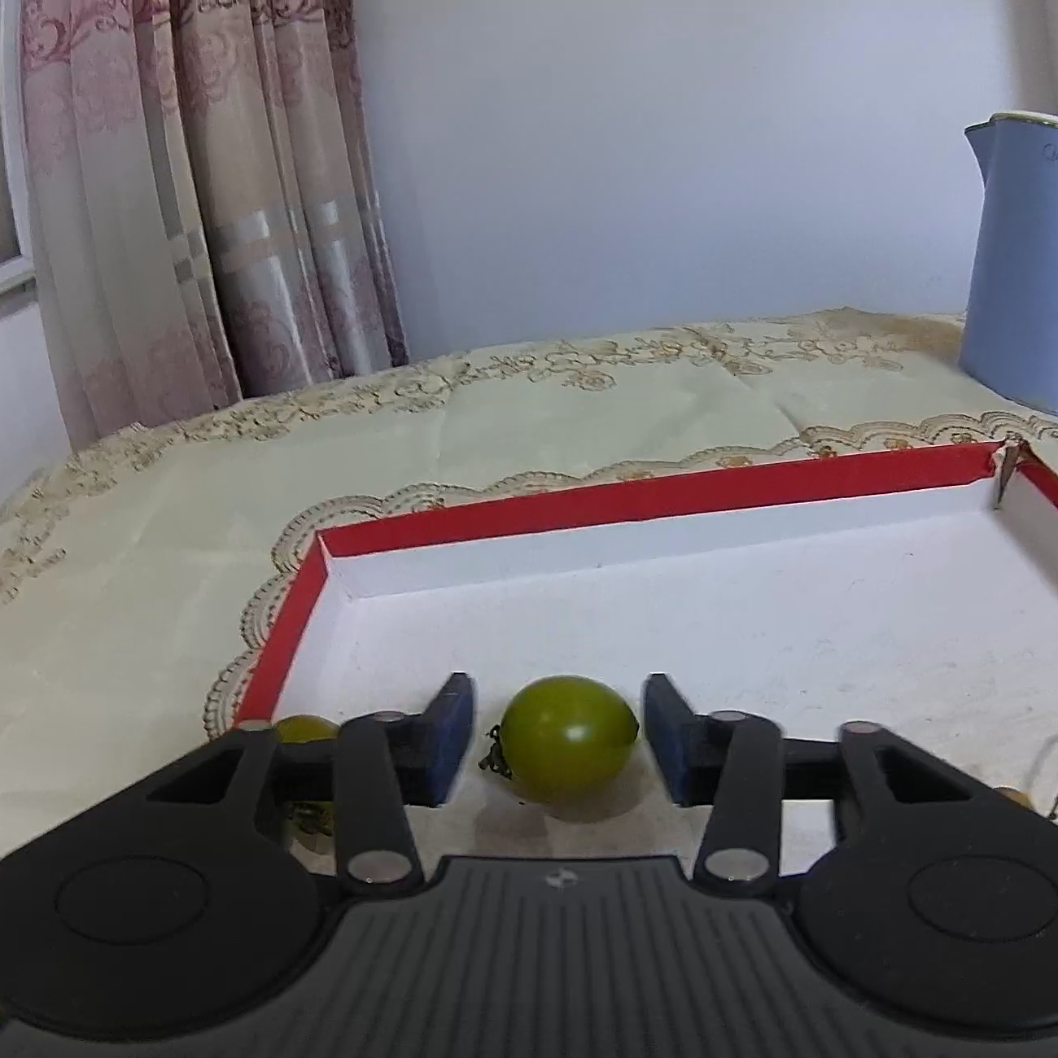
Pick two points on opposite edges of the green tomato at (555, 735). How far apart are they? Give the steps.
True size ≈ 3.1 cm
Endpoints: (508, 704), (617, 776)
Size in pixels = sqrt((617 - 508)^2 + (776 - 704)^2) = 131 px
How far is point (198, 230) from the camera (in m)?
0.607
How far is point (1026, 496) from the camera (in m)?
0.218
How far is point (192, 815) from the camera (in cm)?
6.2
